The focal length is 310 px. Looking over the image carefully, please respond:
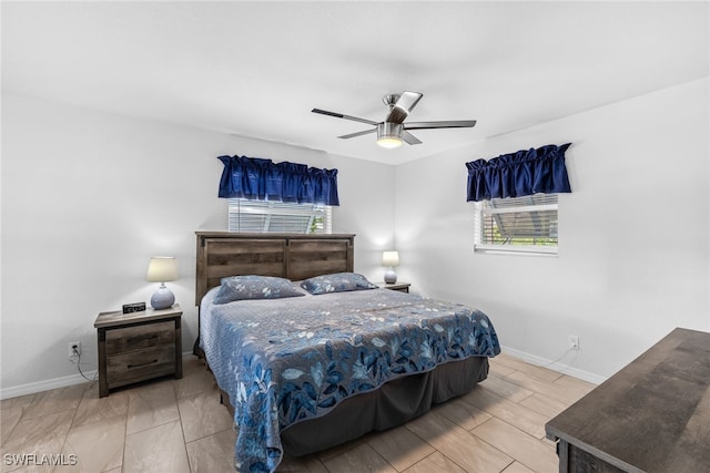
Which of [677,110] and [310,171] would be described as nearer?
[677,110]

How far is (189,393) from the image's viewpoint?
2676 millimetres

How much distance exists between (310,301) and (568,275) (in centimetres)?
257

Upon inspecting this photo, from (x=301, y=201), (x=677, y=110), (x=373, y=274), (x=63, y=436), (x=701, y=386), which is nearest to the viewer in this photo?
(x=701, y=386)

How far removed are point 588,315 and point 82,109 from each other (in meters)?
5.15

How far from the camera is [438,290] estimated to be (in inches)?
173

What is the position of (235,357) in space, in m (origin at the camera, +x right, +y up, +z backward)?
(-0.76, -0.77, -1.99)

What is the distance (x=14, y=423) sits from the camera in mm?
2232

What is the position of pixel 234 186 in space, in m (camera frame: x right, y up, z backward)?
(-1.41, 0.59, -3.67)

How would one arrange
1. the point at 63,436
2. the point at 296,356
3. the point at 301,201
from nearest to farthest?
1. the point at 296,356
2. the point at 63,436
3. the point at 301,201

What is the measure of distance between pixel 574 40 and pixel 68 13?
2.93m

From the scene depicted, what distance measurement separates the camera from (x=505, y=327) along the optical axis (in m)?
3.62

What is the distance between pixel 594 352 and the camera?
2.91 meters

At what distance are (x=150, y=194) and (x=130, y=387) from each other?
1.84 metres

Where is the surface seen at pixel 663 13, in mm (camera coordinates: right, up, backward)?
(1676, 1210, -1695)

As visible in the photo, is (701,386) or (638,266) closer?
(701,386)

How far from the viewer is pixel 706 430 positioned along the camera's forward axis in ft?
2.66

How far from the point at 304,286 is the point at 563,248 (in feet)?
9.22

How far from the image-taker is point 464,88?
2.52 meters

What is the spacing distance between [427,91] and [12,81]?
3.28 meters

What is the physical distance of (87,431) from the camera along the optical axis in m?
2.14

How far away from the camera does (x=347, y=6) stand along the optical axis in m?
1.65

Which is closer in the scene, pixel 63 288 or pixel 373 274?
pixel 63 288
